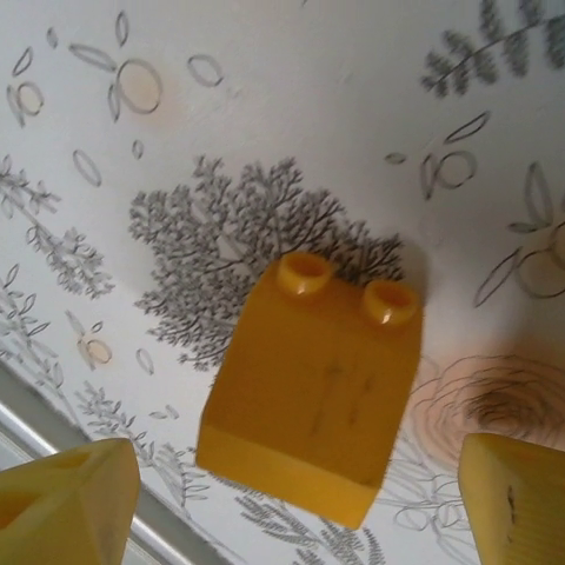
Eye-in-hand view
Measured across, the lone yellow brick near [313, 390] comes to 0.031m.
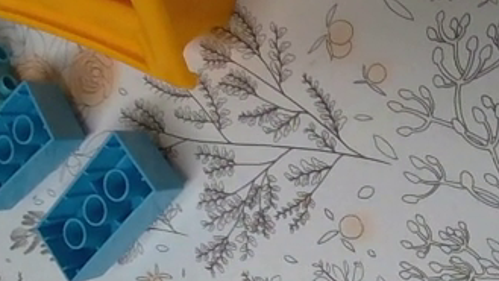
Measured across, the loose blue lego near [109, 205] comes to 0.036m.
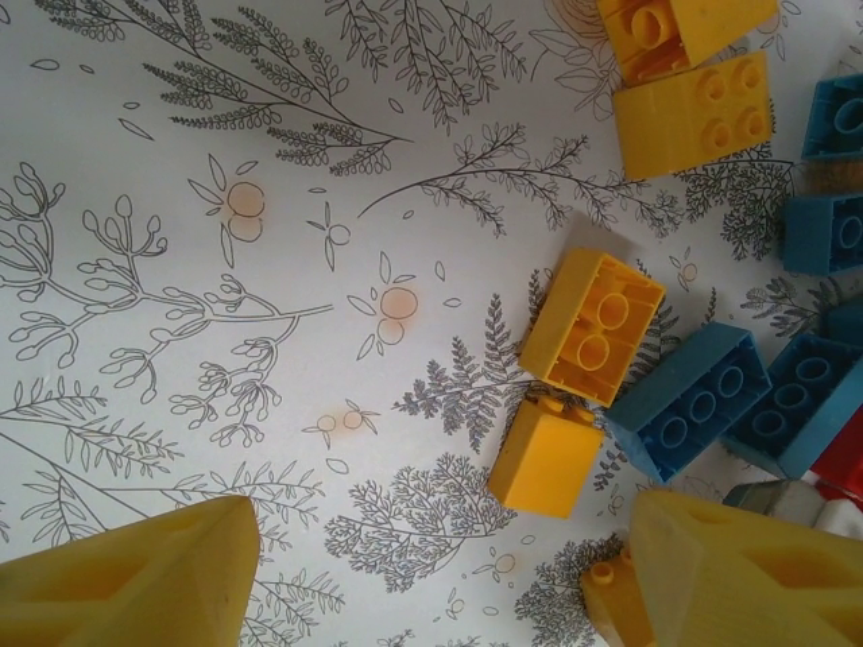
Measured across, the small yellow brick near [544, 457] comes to 0.035m.
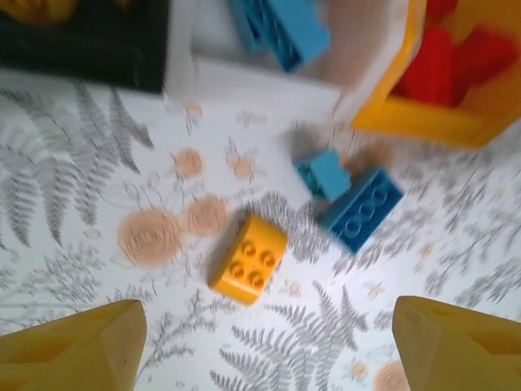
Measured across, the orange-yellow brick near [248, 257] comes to 0.036m.
